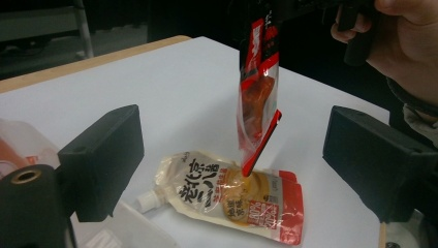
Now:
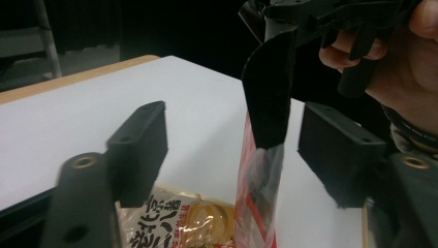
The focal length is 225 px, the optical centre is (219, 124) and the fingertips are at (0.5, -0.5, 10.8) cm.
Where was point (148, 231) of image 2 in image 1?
[192, 187]
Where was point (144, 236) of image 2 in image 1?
[190, 189]
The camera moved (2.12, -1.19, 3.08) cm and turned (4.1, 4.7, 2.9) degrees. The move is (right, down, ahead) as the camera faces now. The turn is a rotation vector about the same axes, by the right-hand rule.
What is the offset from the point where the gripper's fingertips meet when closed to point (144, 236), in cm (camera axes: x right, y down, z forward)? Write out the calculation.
Same point in image 1: (190, 189)
Lens distortion: small
Without the rotation = (190, 189) rotated by (-4.1, -4.7, -2.9) degrees = (174, 210)
Parallax in x = 174 - 144 = 30 px
Pixels from centre = 174 - 219 = -45 px
Depth = (focal length * move right - pixels from centre * move ahead) / parallax = (225 * 2.12 - (-45) * 3.08) / 30 = (477 - (-138.6)) / 30 = 615.6 / 30 = 20.5 cm
Right of the camera = (x - centre x) * depth / focal length = (144 - 219) * 20.5 / 225 = -6.8 cm
Down from the camera = (y - centre y) * depth / focal length = (236 - 124) * 20.5 / 225 = 10.2 cm
From the fingertips = (right, down, depth) - fingertips = (-6.8, 10.2, 20.5) - (0.5, -0.5, 10.8) = (-7.3, 10.7, 9.7) cm
Would closing now pinch that exact spot? no
